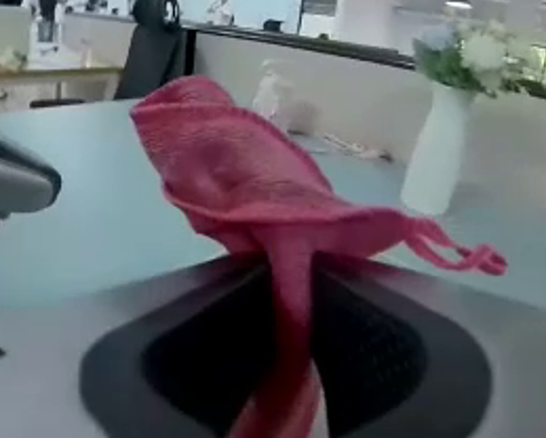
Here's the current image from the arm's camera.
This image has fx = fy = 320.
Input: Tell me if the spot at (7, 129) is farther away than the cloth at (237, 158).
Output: Yes.
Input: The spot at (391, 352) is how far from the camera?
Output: About 3.1 inches.
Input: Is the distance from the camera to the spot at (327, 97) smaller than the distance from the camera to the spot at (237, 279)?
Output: No.
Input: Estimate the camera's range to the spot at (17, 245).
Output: About 14.2 inches.
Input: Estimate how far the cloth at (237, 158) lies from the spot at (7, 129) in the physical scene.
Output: About 31.1 inches.
